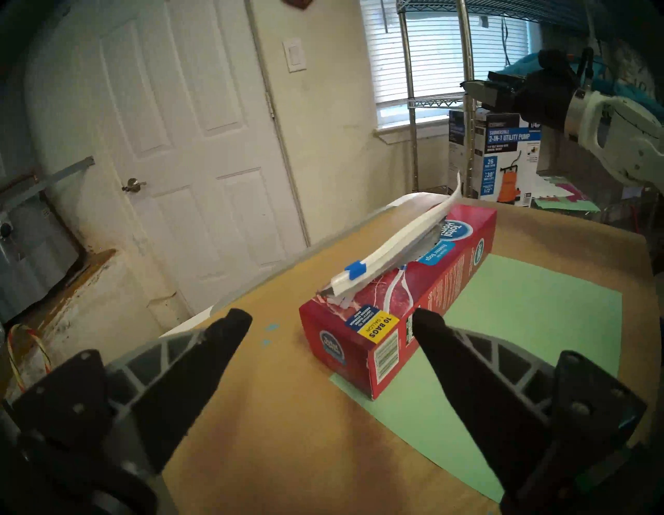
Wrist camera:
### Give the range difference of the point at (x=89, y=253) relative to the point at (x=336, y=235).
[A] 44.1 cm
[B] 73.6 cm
[B]

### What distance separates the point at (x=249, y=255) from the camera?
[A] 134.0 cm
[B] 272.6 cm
[A]

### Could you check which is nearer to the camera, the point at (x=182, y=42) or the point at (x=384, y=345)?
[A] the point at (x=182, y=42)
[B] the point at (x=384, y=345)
[B]

